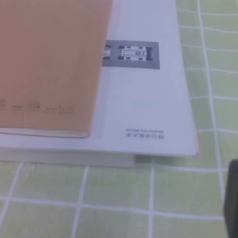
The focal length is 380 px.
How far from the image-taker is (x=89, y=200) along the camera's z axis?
10.09 inches

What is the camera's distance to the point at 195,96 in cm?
33.5

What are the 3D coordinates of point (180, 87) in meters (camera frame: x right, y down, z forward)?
(0.051, -0.026, 0.317)

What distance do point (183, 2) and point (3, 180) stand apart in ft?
1.028

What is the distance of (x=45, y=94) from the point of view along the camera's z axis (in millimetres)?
293

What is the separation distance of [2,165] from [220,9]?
316 millimetres

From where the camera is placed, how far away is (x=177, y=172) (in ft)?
0.901

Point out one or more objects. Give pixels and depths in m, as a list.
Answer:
- white book [148,97]: 0.305 m

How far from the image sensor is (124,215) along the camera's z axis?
248 millimetres

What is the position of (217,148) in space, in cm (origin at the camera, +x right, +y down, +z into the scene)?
(7.4, 2.3, 29.1)

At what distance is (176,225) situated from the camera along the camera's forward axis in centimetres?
24.4

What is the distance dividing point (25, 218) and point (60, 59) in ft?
0.463

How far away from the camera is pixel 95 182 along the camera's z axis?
0.267m

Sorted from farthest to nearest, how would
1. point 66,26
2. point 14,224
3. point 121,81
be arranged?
point 66,26, point 121,81, point 14,224

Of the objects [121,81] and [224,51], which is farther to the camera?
[224,51]

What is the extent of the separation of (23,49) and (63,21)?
0.191 feet

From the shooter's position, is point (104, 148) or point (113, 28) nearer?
point (104, 148)

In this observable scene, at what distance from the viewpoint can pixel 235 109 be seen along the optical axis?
323 millimetres
